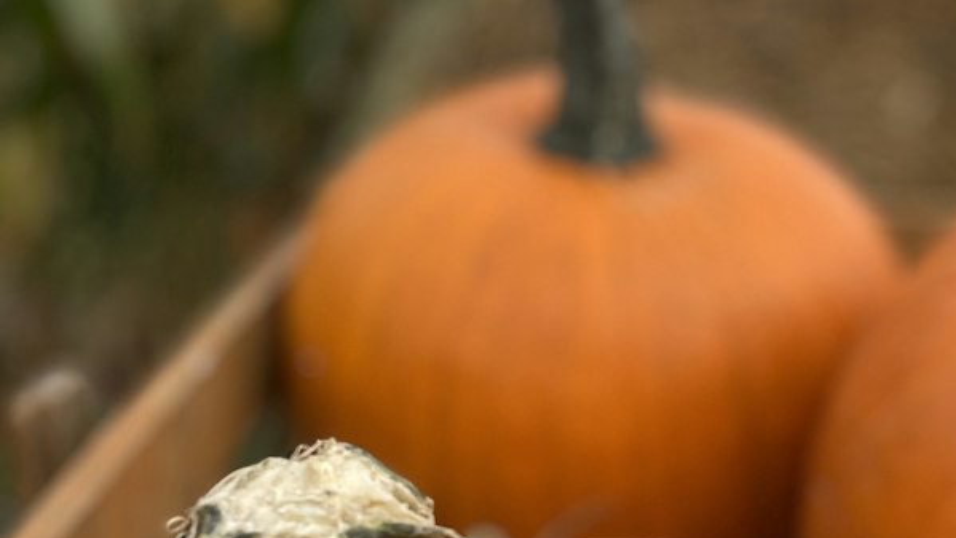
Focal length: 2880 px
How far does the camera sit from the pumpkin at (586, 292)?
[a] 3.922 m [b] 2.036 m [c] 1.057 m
c
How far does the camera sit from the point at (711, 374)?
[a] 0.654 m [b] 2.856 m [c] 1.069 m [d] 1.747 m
c
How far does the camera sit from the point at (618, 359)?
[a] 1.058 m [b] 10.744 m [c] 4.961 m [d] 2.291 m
a
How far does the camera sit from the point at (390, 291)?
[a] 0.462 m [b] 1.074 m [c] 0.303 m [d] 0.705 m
b
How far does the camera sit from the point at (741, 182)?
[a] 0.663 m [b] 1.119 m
b
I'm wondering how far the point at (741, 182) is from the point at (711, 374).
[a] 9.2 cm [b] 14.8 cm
a
